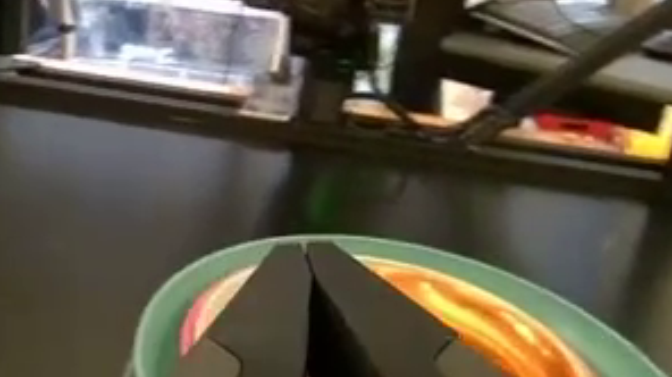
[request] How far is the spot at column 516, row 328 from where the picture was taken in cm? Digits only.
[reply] 40.5
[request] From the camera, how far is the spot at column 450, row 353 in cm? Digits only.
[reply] 7.4
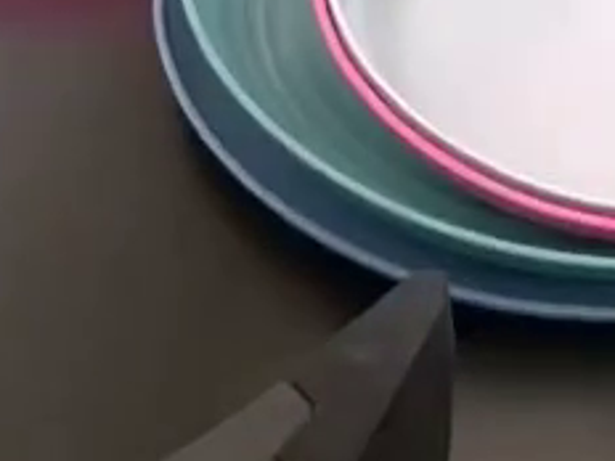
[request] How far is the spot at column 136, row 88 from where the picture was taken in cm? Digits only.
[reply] 28.7
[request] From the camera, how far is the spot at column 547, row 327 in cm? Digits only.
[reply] 23.0
